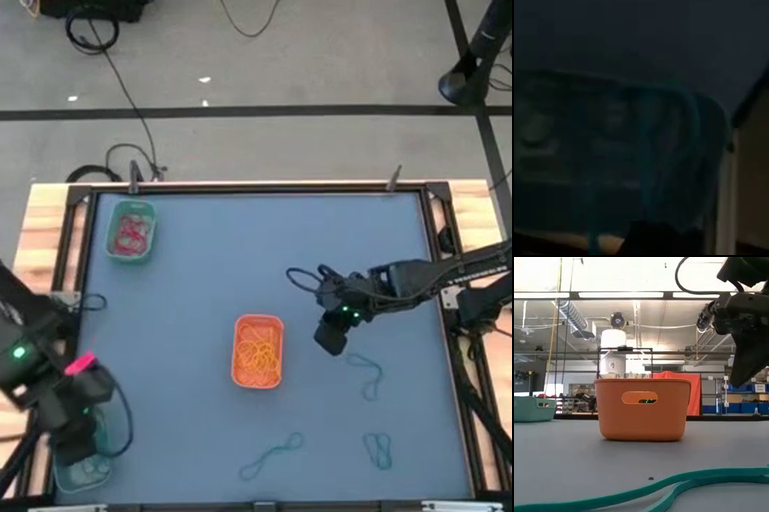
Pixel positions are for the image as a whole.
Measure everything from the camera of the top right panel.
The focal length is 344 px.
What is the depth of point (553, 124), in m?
0.246
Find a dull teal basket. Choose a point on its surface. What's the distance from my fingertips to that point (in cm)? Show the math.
Where the fingertips would meet: at (656, 238), depth ≈ 11.0 cm
Dull teal basket: at (600, 152), depth ≈ 26.0 cm
Forward = object depth − fingertip depth = 26.0 − 11.0 = 15.0 cm
Right of the fingertips ≈ -2.9 cm
Down from the fingertips ≈ -3.8 cm
Distance = √(forward² + right² + down²) = √(15.0² + (-2.9)² + (-3.8)²) = 15.7 cm
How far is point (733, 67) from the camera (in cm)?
26.5
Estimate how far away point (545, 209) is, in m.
0.237
